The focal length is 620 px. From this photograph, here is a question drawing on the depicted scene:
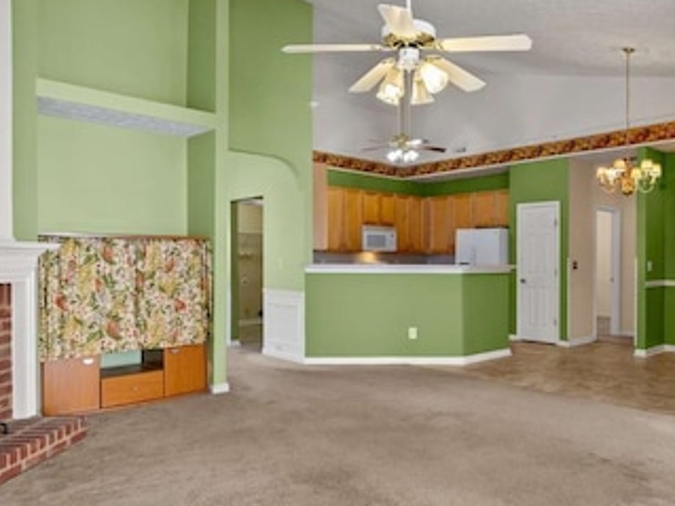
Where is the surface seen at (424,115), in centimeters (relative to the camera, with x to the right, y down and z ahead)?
(144, -222, 1006)

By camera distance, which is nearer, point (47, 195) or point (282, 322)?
point (47, 195)

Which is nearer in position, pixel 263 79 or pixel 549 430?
pixel 549 430

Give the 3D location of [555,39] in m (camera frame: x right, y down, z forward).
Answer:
(2.17, -2.11, 6.00)

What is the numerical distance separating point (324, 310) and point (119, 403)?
2.56m

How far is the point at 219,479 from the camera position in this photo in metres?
3.35

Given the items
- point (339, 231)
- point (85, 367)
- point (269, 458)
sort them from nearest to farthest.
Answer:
1. point (269, 458)
2. point (85, 367)
3. point (339, 231)

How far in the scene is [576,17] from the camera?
5271 mm

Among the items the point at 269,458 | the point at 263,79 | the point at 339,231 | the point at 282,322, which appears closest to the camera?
the point at 269,458

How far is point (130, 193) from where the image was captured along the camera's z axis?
17.4ft

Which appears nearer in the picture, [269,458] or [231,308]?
[269,458]

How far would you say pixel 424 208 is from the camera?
10704 millimetres

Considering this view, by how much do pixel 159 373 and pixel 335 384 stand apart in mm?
1539

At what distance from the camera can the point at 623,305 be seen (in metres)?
9.35

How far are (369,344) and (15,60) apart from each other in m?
4.25

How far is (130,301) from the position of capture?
16.1 ft

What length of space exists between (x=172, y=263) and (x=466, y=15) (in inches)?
131

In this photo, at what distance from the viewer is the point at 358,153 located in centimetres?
970

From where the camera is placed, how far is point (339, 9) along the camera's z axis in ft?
20.4

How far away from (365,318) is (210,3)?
349 cm

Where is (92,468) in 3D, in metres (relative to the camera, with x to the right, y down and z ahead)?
(-1.31, 1.18, 3.57)

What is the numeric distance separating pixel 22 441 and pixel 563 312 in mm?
6721

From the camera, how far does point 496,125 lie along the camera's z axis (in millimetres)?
9056
